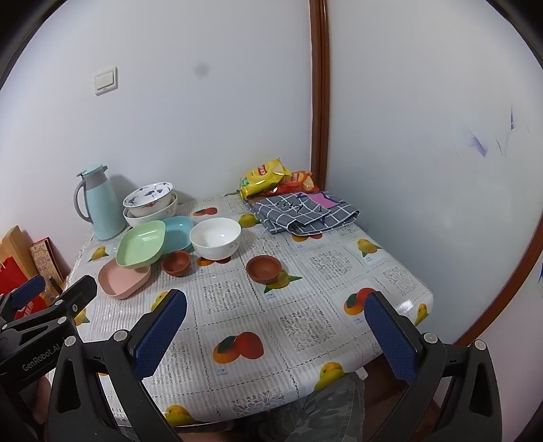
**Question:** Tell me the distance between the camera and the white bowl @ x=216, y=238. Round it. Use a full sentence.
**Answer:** The distance from the camera to the white bowl @ x=216, y=238 is 20 inches.

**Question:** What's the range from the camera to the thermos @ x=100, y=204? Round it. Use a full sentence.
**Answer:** The distance between the lens and the thermos @ x=100, y=204 is 19 inches.

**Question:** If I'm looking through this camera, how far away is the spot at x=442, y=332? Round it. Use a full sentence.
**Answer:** The distance between the lens and the spot at x=442, y=332 is 16 inches.

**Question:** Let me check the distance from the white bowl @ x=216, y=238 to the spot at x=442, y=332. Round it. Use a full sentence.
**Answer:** The white bowl @ x=216, y=238 and the spot at x=442, y=332 sit about 28 inches from each other.

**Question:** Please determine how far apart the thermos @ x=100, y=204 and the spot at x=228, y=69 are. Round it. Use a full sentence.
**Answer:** A string stretched from the thermos @ x=100, y=204 to the spot at x=228, y=69 would measure 24 inches.

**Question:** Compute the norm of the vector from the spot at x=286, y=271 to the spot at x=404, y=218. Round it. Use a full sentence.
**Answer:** The 3D distance between the spot at x=286, y=271 and the spot at x=404, y=218 comes to 15 inches.

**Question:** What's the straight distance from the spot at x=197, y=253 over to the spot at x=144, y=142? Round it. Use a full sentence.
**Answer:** The spot at x=197, y=253 and the spot at x=144, y=142 are 18 inches apart.

